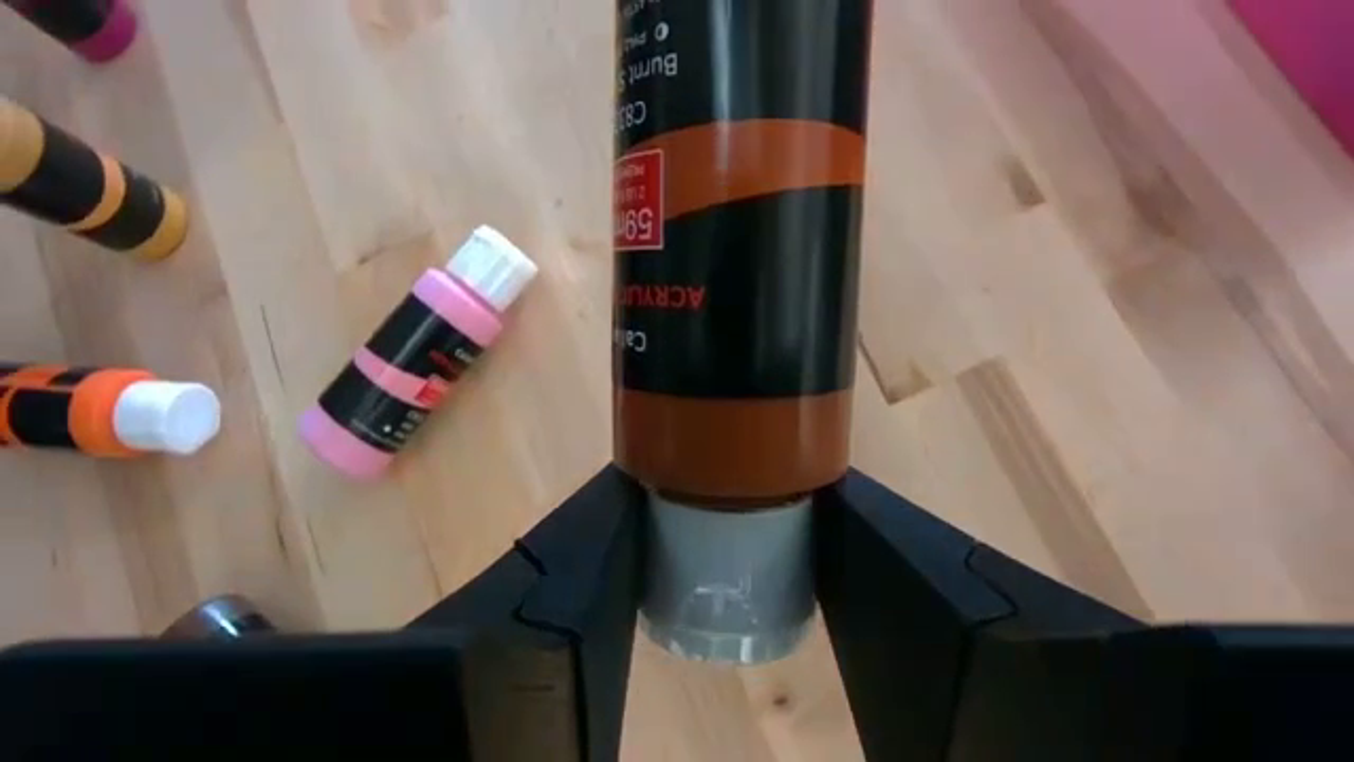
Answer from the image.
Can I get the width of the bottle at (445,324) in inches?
approx. 1.2 inches
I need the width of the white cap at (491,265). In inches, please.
approx. 1.0 inches
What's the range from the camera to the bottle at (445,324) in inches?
approx. 9.4 inches
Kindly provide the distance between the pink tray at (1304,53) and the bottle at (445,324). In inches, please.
approx. 12.5 inches
